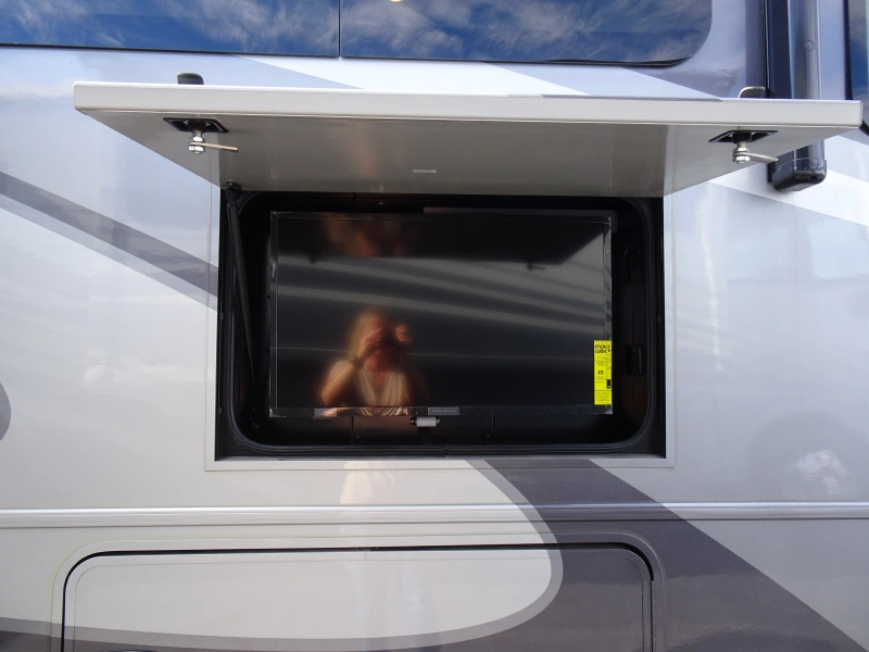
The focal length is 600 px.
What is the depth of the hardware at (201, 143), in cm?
72.7
